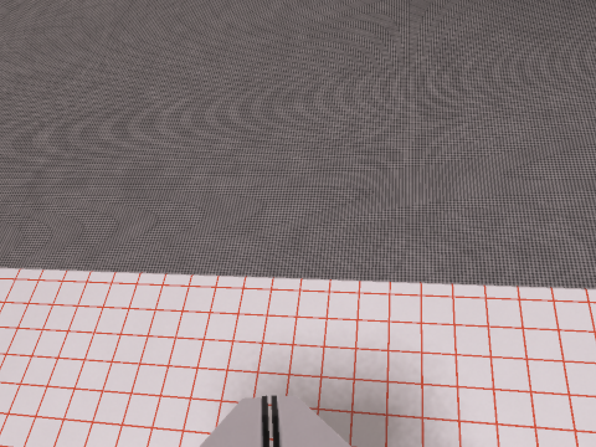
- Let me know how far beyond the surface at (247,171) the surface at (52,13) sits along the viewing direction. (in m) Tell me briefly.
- Approximately 0.66 m.
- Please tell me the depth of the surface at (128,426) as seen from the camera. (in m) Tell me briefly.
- That's 0.31 m.
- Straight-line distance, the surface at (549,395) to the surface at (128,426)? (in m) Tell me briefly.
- roughly 0.22 m
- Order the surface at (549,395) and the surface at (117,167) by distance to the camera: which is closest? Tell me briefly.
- That would be the surface at (549,395).
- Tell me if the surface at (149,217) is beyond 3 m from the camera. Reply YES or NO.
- NO
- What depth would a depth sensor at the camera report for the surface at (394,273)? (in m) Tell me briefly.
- Maybe 1.35 m.
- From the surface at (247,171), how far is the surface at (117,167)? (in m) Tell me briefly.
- Close to 0.40 m.
